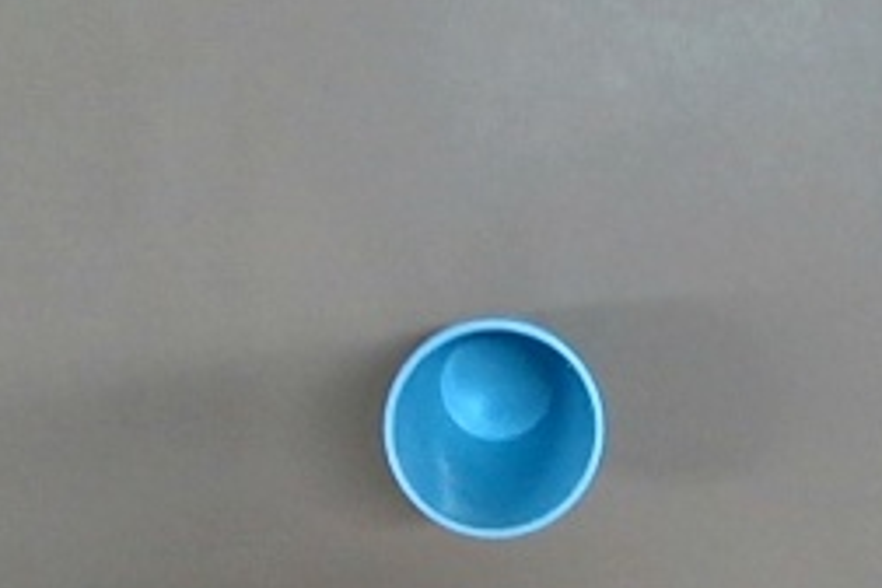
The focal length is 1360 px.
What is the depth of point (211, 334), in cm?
57.3
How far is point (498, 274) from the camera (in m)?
0.569
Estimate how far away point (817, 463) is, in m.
0.584
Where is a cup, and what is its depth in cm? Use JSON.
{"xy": [495, 428], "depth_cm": 57.9}
